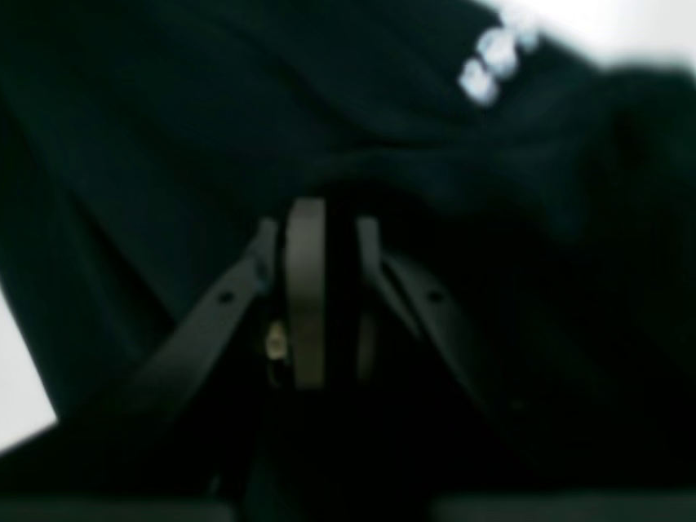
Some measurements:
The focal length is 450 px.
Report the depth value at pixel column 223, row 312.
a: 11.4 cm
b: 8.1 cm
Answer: b: 8.1 cm
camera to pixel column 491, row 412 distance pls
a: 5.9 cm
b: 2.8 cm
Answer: a: 5.9 cm
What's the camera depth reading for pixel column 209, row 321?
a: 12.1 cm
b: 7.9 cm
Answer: b: 7.9 cm
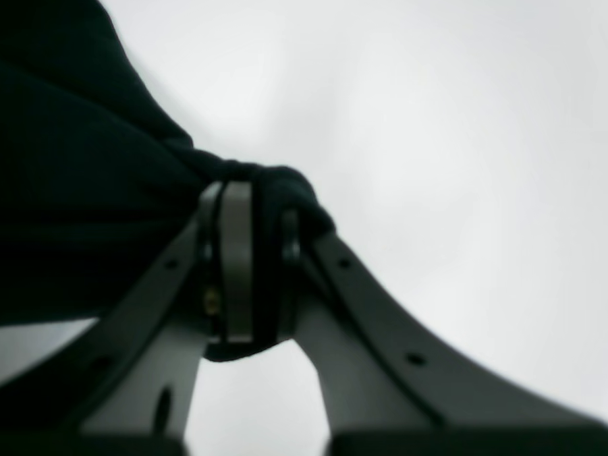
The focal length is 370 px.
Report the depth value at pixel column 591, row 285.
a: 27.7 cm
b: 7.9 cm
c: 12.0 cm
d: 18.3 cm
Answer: a: 27.7 cm
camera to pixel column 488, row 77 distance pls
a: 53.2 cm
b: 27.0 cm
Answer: b: 27.0 cm
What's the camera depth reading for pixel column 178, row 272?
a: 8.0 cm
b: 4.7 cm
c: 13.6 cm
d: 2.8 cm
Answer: a: 8.0 cm
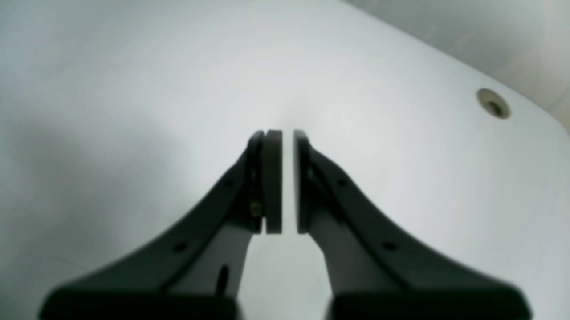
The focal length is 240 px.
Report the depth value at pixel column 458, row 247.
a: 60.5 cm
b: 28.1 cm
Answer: b: 28.1 cm
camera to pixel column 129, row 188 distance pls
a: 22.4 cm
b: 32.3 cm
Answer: a: 22.4 cm
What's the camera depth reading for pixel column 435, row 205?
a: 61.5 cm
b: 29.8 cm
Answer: b: 29.8 cm
